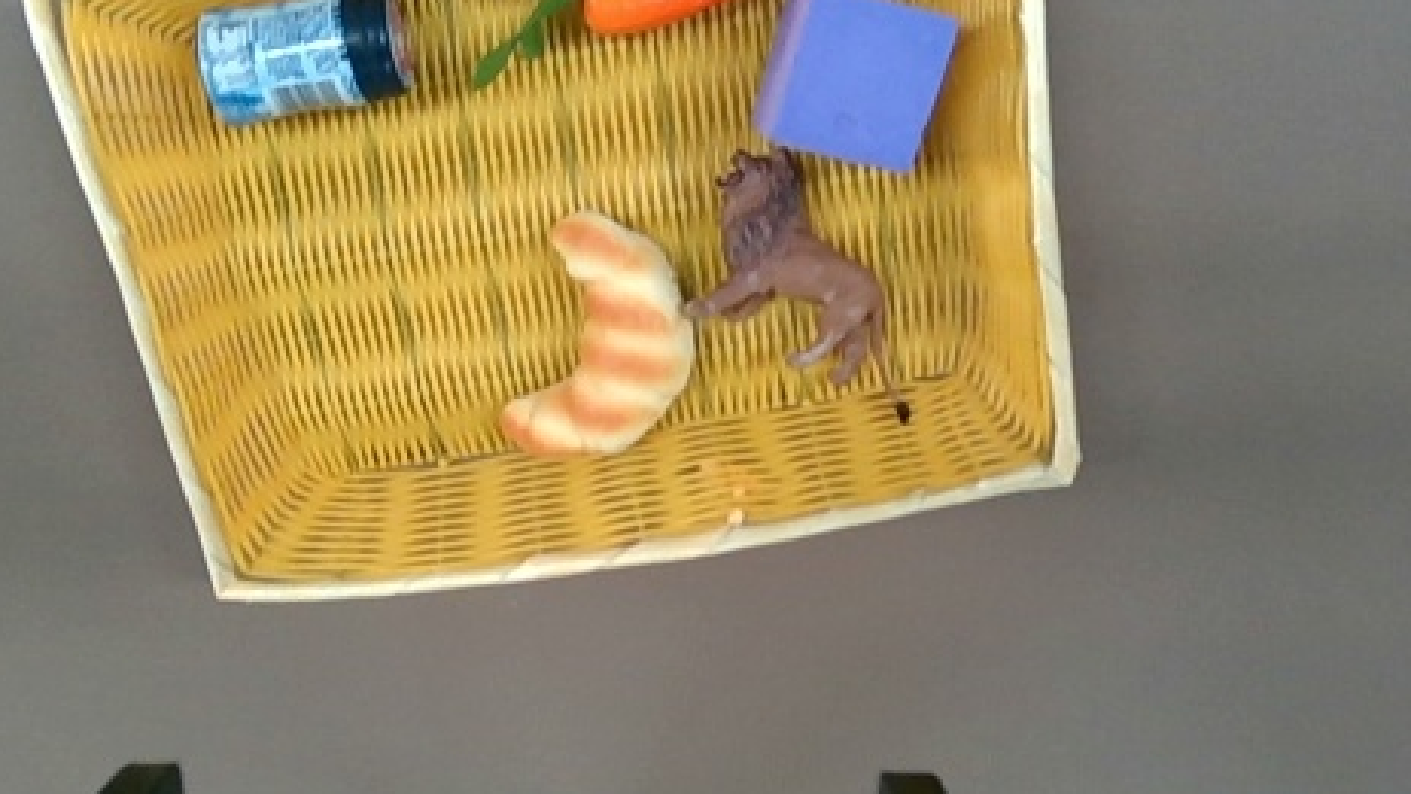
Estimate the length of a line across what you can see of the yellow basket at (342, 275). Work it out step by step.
Physical size ≈ 38.3 cm
Opposite edges: (128, 310), (1047, 112)
Size in the image = √((1047 - 128)² + (310 - 112)²) = 940 px
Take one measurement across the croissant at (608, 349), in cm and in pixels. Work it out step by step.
Physical size ≈ 10.1 cm
Opposite edges: (580, 451), (641, 234)
Size in the image = √((641 - 580)² + (451 - 234)²) = 225 px
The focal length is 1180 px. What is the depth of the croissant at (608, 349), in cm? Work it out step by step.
Depth = focal length × physical size / size in the image = 1180 × 10.1 / 225 = 53.0 cm
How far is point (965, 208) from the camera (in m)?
0.518
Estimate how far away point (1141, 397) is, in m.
0.554
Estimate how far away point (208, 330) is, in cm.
53.3
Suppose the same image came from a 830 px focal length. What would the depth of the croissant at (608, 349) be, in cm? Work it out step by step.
Depth = focal length × physical size / size in the image = 830 × 10.1 / 225 = 37.3 cm
